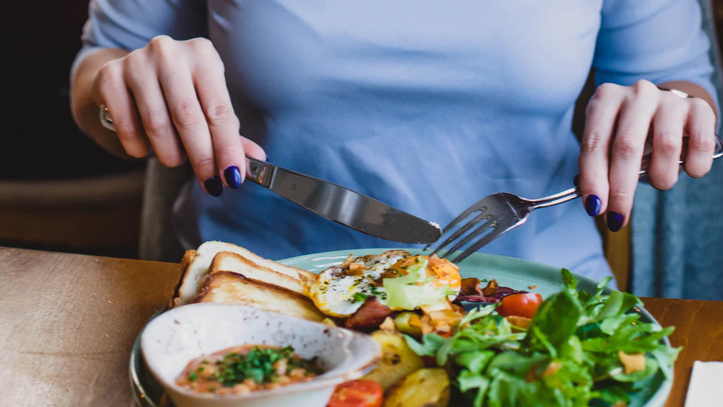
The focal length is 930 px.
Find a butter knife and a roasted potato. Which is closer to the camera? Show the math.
Butter knife: pixel (334, 201), depth ≈ 55.1 cm
Roasted potato: pixel (393, 359), depth ≈ 45.6 cm
Compare the depths: 45.6 < 55.1
Closer: roasted potato
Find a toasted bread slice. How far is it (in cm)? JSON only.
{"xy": [204, 262], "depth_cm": 55.1}
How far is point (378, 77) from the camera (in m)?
0.673
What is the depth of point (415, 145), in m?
0.692
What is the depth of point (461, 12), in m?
0.670
